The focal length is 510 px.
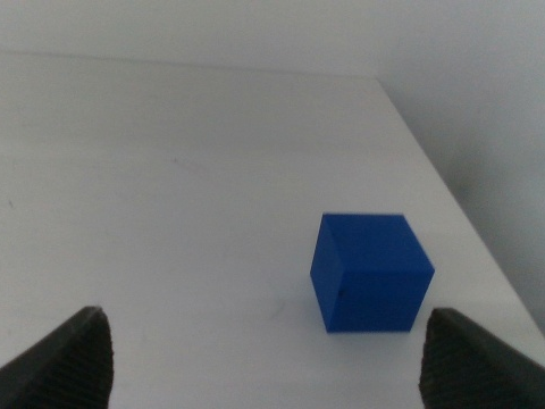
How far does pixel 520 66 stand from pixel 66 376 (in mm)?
597

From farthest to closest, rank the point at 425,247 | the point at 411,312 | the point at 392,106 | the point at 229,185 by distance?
the point at 392,106 > the point at 229,185 > the point at 425,247 > the point at 411,312

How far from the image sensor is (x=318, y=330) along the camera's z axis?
30.7cm

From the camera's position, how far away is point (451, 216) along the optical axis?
0.420m

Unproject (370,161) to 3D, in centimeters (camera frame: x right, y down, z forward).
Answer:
(9.0, -3.9, 47.6)

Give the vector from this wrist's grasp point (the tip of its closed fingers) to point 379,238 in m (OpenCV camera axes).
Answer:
(0.061, -0.012, 0.177)

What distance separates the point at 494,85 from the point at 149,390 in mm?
533

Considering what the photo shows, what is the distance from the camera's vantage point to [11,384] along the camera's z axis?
0.079m

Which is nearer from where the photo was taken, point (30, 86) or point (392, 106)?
point (30, 86)

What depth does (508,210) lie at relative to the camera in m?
0.575

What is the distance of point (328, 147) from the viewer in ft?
1.602

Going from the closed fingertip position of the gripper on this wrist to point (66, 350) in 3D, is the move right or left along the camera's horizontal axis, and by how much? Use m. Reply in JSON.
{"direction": "left", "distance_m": 0.037}

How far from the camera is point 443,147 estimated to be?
2.330 feet

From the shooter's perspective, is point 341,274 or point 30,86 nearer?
point 341,274

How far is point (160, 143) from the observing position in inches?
17.89

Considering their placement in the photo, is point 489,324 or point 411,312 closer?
point 411,312

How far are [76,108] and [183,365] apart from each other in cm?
31.2

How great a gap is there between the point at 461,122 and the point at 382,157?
10.09 inches

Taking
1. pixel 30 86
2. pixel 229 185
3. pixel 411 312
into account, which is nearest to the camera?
pixel 411 312

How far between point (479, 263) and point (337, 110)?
242 mm

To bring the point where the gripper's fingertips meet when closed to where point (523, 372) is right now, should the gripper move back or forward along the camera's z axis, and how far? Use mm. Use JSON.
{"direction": "back", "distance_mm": 30}

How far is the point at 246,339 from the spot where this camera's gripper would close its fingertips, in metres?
0.182

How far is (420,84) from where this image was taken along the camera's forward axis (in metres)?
0.657

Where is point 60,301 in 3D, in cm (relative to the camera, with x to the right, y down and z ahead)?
(-12.5, 5.7, 29.7)

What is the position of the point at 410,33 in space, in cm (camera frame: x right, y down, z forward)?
(16.2, -20.1, 61.8)

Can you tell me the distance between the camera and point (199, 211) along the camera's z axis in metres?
0.382

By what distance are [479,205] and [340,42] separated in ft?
0.838
